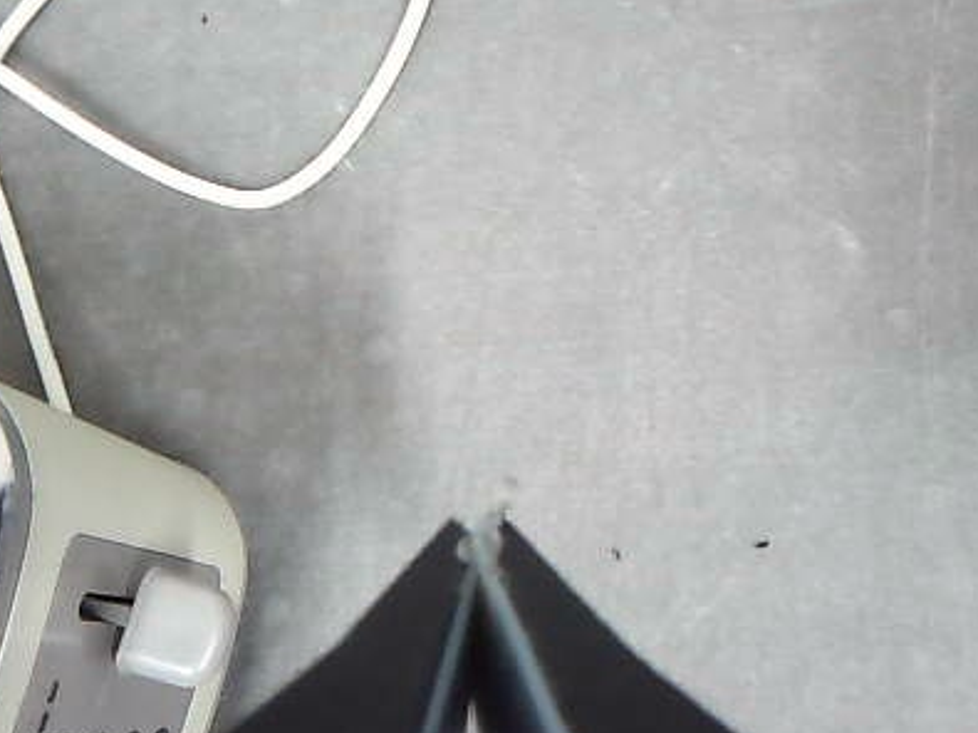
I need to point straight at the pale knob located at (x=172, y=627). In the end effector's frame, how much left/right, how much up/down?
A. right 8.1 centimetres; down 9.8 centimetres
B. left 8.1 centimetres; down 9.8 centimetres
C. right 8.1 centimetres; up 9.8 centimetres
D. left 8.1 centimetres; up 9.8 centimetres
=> B
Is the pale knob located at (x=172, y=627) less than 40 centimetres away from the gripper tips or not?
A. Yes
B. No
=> A
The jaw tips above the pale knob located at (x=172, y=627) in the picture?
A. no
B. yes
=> B
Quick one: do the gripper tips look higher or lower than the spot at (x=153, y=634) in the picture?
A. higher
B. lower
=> A
